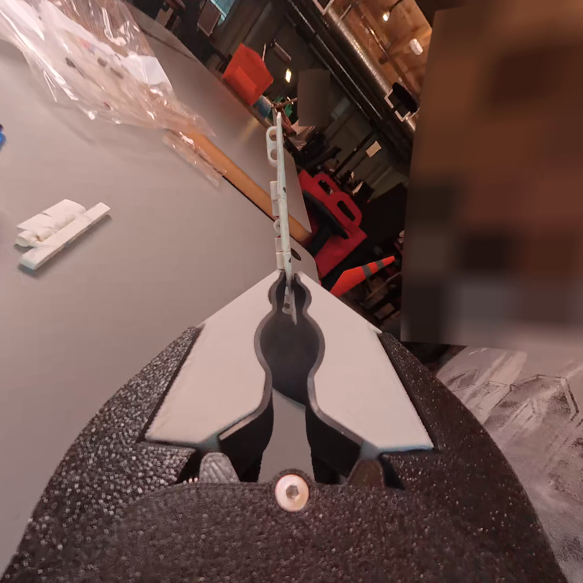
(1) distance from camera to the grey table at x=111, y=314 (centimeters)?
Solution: 19.3 centimeters from the camera.
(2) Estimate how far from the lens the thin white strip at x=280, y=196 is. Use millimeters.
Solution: 139 millimeters, roughly.
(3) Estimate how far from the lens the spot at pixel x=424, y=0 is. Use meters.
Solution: 2.928 meters or so.
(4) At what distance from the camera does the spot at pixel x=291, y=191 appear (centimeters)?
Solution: The spot at pixel x=291, y=191 sits about 82.7 centimeters away.
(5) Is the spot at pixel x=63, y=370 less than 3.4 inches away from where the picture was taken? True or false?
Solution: false
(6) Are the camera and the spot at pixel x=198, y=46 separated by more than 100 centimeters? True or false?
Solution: true
